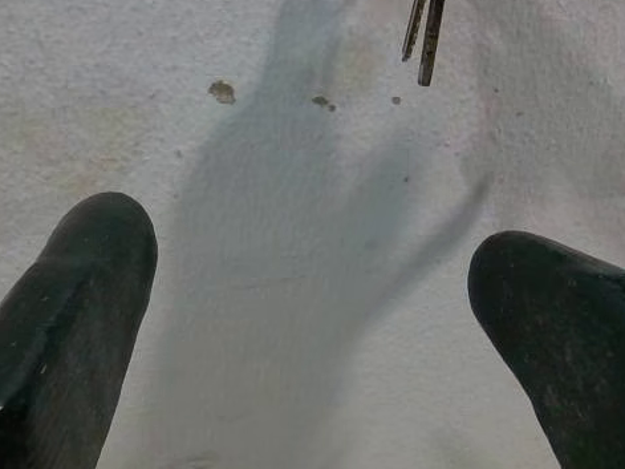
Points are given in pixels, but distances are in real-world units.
point [285, 423] distance from point [362, 440]:
5 cm
excess range of point [350, 331] relative to point [36, 191]:
7 cm
point [285, 423] rearward offset from point [11, 87]:
12 cm
